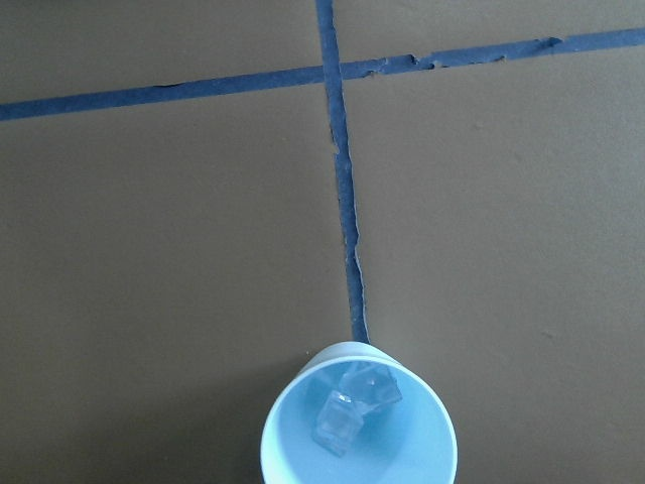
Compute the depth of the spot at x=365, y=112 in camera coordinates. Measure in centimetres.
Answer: The spot at x=365, y=112 sits about 26.9 cm away.
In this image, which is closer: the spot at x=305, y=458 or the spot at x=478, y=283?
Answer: The nearer one is the spot at x=305, y=458.
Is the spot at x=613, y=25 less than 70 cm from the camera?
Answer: Yes
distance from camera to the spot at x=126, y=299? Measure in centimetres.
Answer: Depth: 27.0 cm.
